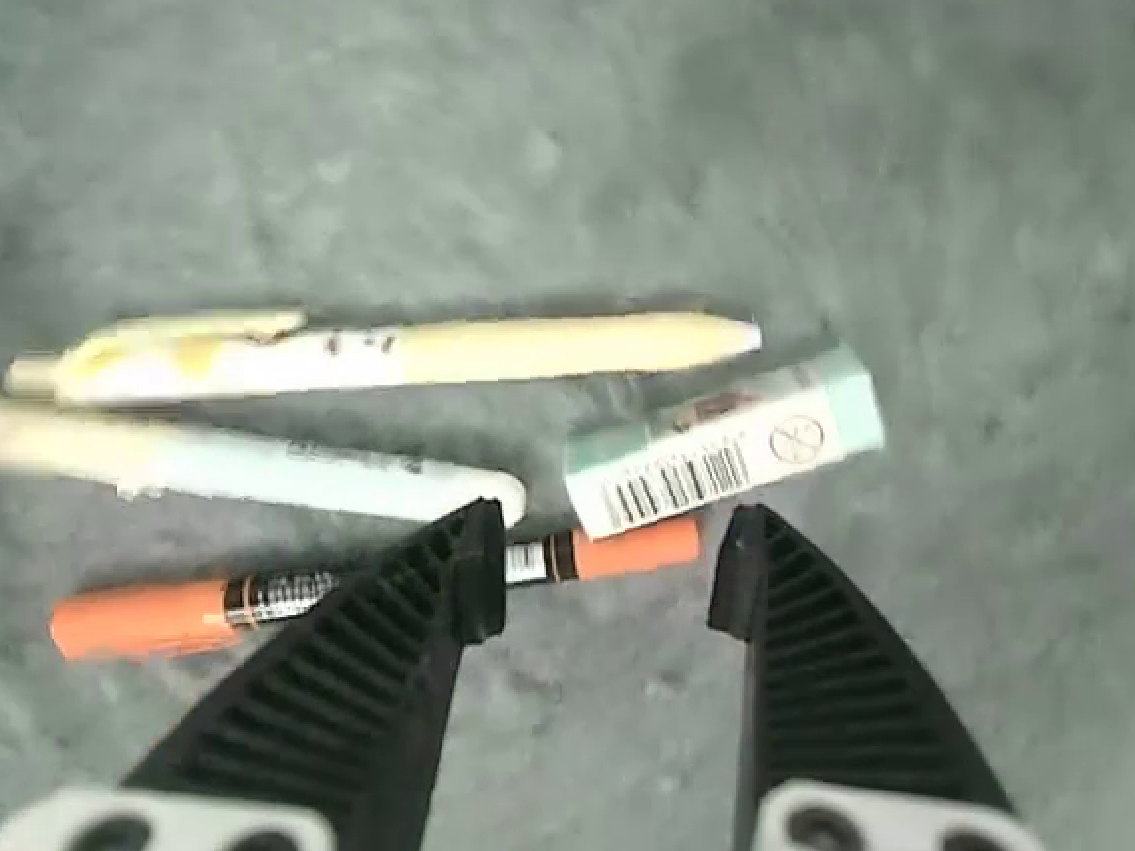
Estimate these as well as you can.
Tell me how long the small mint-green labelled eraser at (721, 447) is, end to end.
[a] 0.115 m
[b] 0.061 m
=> b
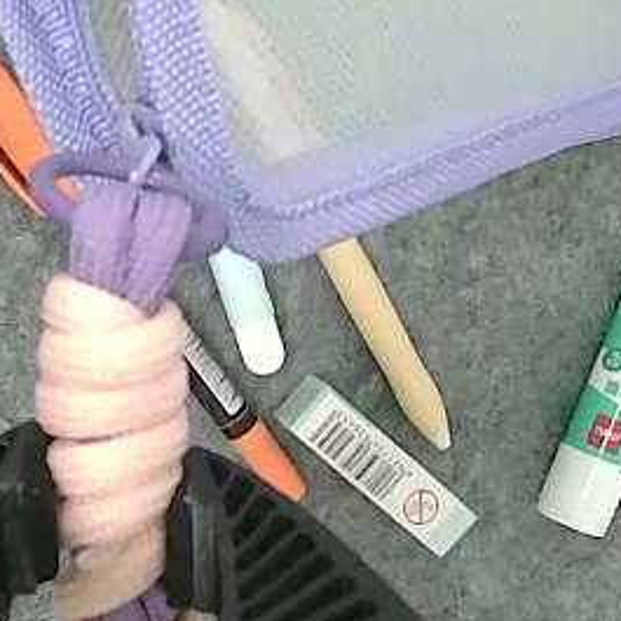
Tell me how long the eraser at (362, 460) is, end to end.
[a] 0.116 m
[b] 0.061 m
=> b
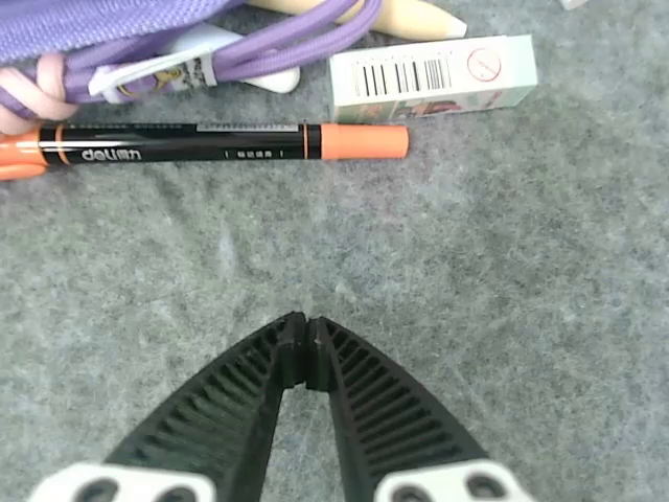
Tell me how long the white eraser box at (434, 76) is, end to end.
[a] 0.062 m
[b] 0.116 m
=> a
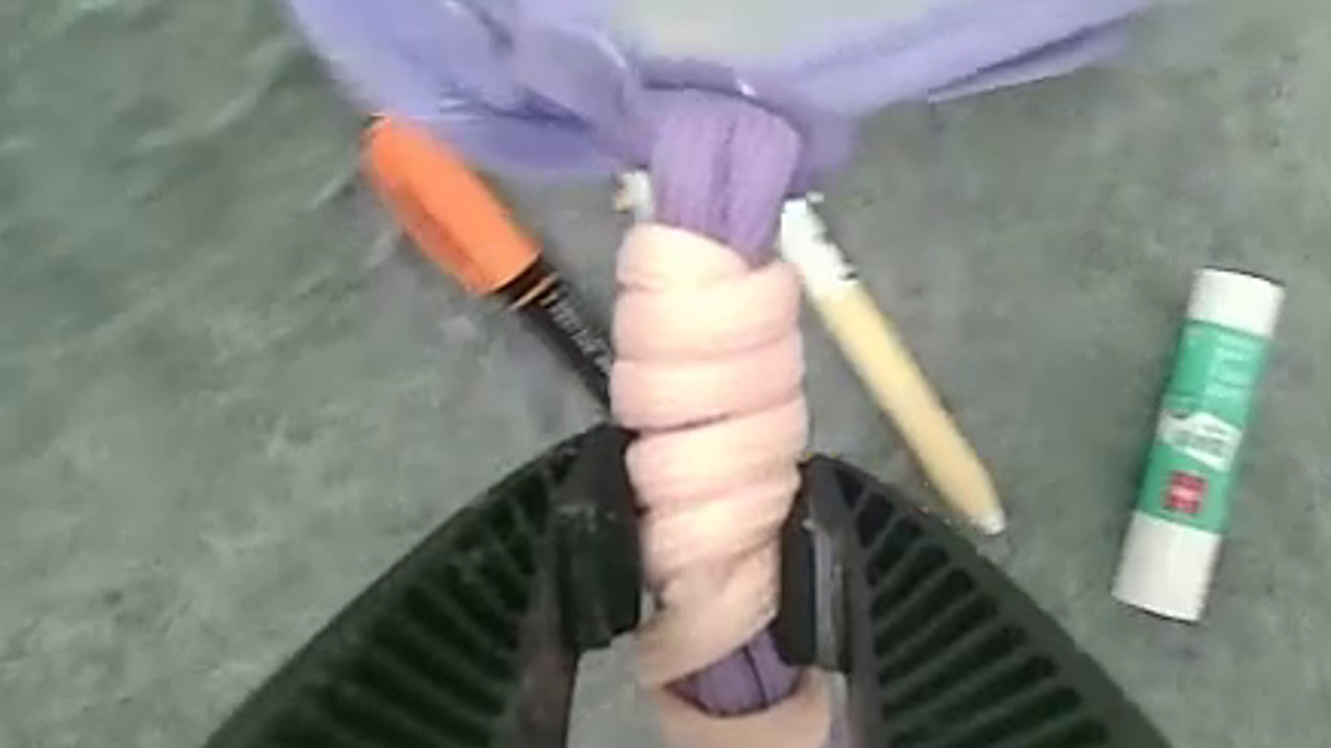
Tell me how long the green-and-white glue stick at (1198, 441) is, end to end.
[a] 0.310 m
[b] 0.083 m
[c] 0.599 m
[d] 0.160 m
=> b
